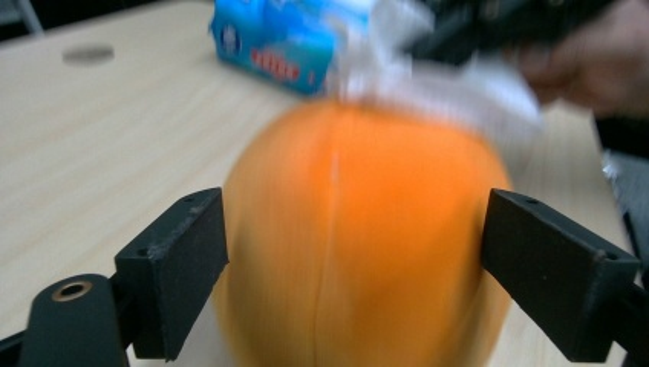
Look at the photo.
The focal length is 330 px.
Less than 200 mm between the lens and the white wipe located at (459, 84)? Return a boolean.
True
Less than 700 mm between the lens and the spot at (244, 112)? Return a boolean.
True
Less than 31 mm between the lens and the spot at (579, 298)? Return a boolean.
False
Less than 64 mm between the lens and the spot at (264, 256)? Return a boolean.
False
